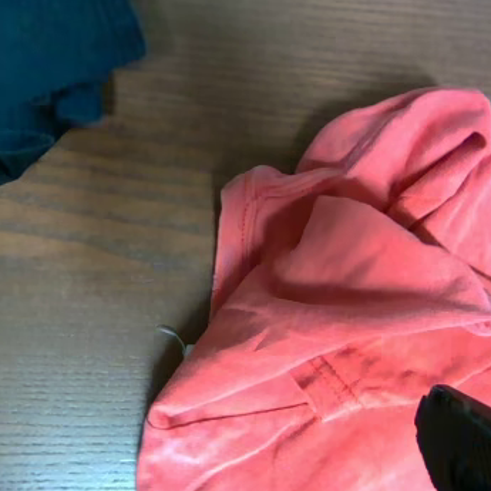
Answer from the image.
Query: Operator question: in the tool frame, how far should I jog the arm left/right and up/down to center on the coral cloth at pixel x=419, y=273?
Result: right 0.092 m; down 0.023 m
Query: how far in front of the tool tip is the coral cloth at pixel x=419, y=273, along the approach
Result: around 0.100 m
